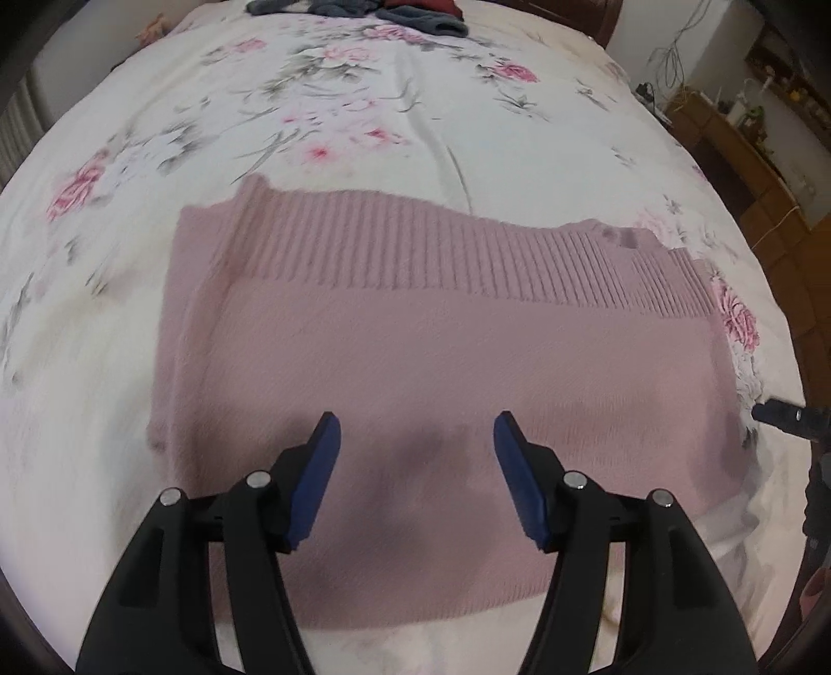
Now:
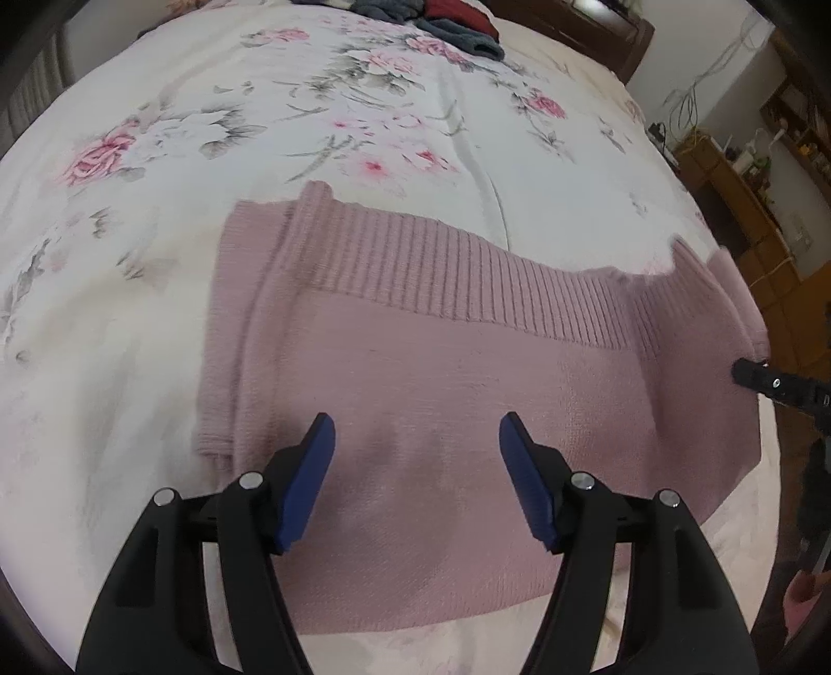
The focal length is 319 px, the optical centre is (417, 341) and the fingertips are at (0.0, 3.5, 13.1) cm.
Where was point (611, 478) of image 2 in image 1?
[604, 455]
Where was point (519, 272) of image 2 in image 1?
[475, 234]
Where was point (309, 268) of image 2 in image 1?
[241, 257]
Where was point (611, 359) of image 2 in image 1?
[596, 318]
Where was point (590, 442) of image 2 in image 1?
[577, 413]
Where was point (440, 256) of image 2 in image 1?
[380, 227]
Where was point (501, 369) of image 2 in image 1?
[455, 339]
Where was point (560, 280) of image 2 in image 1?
[529, 237]
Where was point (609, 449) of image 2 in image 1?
[600, 419]
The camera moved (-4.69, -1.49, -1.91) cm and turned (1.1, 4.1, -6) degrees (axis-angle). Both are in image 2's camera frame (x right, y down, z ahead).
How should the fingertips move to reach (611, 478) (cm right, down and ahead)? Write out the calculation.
Same point in image 1: (604, 455)
Lens distortion: too large to triangulate
Depth ≈ 19.0 cm
Right of the camera ≈ 14.5 cm
Down from the camera ≈ 10.3 cm
From the fingertips = (right, down, depth) − fingertips = (14.5, 10.3, 19.0) − (0.0, 3.5, 13.1) = (14.5, 6.8, 5.9) cm
Between the fingers? no
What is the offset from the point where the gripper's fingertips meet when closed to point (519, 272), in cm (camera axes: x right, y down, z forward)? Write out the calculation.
Same point in image 1: (475, 234)
Lens distortion: small
Without the rotation = (475, 234) rotated by (-1.1, -4.1, 6) degrees = (462, 247)
Shift in x = 462 − 519 = -57 px
Pixels from centre = 462 − 417 = 45 px
Depth = (focal length × move right − pixels from centre × move ahead) ÷ shift = (319 × (-4.69) − 45 × (-1.91)) ÷ (-57) = (-1496.11 − (-85.95)) ÷ (-57) = -1410.16 ÷ (-57) = 24.7 cm
Right of the camera ≈ 8.3 cm
Down from the camera ≈ -5.6 cm
From the fingertips = (right, down, depth) − fingertips = (8.3, -5.6, 24.7) − (0.0, 3.5, 13.1) = (8.3, -9.1, 11.6) cm
Between the fingers? no
